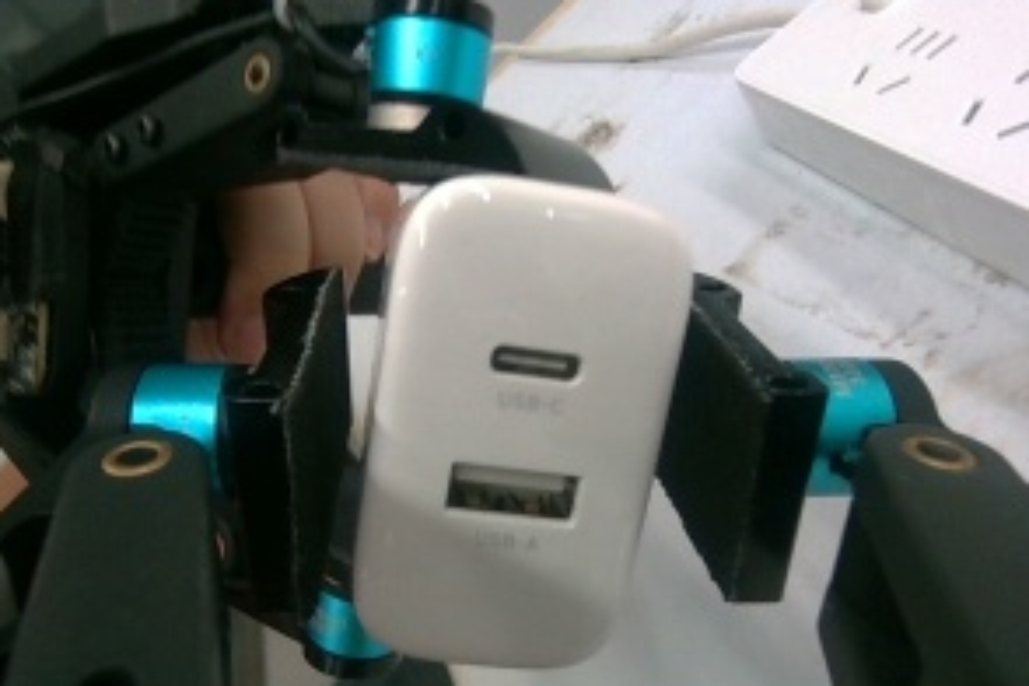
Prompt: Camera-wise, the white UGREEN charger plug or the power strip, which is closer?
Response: white UGREEN charger plug

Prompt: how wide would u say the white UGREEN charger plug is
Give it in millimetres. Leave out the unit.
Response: 35

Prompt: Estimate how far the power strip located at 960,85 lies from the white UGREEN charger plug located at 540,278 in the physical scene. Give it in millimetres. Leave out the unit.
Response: 164

